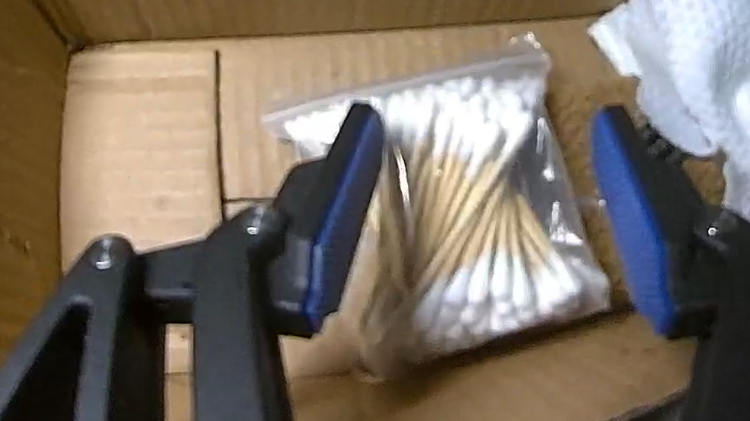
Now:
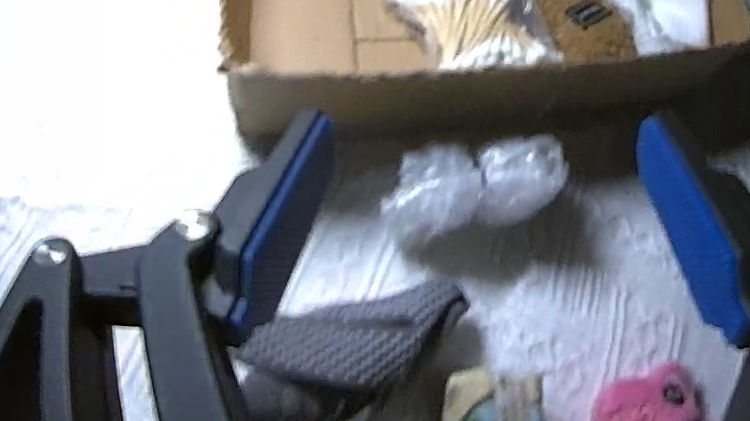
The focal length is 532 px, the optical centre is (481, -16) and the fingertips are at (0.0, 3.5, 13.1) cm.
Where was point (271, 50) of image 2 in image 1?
[86, 219]
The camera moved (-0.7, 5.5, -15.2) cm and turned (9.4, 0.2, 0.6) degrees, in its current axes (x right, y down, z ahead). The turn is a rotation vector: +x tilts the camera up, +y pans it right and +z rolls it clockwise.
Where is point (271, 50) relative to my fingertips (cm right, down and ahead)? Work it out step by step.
In image 1: (86, 219)
Lens distortion: too large to triangulate
Estimated depth: about 24.6 cm
Right of the camera: about -10.3 cm
Down from the camera: about 3.2 cm
From the fingertips = (right, down, depth) - fingertips = (-10.3, 3.2, 24.6) - (0.0, 3.5, 13.1) = (-10.3, -0.3, 11.5) cm
Between the fingers? no
